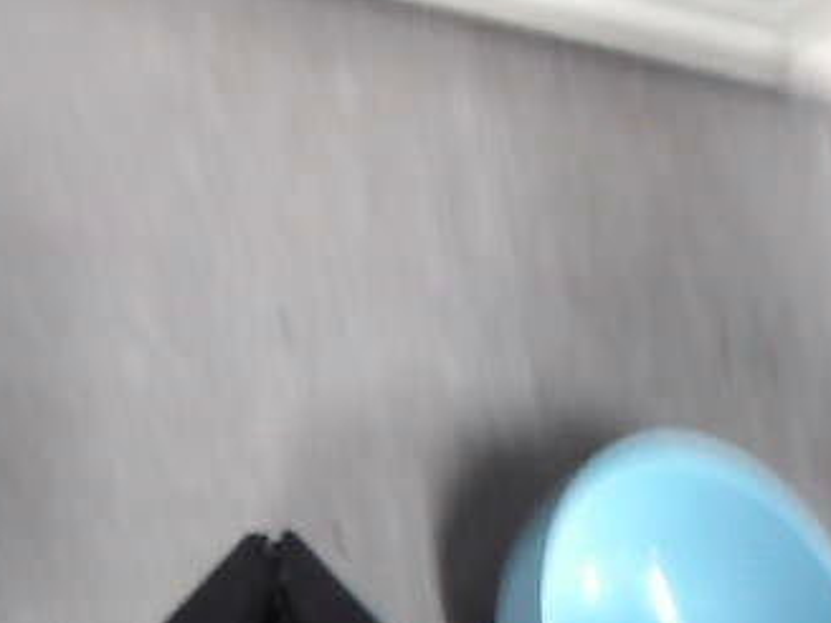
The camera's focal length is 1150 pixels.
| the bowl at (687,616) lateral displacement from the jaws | 138 millimetres right. |
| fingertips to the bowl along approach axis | 209 millimetres. |
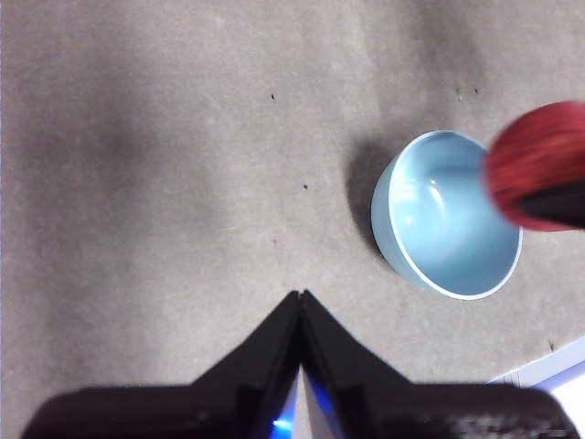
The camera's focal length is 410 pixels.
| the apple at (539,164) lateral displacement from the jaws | 124 millimetres right. |
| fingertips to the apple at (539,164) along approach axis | 97 millimetres. |
